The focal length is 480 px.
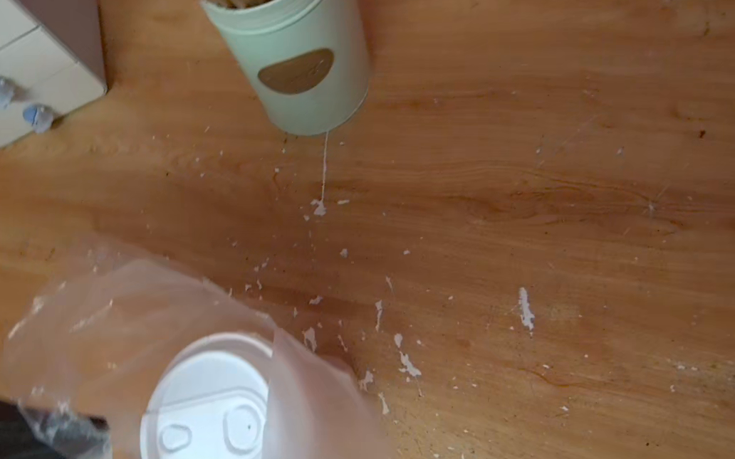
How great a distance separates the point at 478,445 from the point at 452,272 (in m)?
0.119

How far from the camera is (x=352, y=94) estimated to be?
0.432 m

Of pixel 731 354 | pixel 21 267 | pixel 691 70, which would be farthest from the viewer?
pixel 21 267

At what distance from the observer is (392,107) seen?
0.452m

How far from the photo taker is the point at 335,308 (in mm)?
402

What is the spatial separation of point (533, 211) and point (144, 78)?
0.412m

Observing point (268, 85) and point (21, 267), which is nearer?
point (268, 85)

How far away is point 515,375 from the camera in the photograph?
371mm

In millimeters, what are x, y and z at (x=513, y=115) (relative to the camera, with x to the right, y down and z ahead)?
(109, -83, 432)

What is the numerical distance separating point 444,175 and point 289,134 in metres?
0.145

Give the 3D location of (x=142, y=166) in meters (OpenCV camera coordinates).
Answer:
(-0.240, -0.065, 0.476)

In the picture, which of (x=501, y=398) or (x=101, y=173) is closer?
(x=501, y=398)

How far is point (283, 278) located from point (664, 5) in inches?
13.72

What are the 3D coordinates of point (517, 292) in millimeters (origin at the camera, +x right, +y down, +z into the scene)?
(104, 45, 389)

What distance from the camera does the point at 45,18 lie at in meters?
0.418

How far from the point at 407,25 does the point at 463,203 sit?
17.0 centimetres

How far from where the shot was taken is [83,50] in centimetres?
47.7

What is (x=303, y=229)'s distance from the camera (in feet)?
1.404

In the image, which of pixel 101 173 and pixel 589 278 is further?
pixel 101 173

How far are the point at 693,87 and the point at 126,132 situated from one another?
0.494 metres

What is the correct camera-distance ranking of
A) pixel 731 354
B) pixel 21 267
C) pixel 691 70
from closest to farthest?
pixel 731 354
pixel 691 70
pixel 21 267

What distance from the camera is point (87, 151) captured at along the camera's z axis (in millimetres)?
494

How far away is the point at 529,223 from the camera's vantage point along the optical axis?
0.403 metres
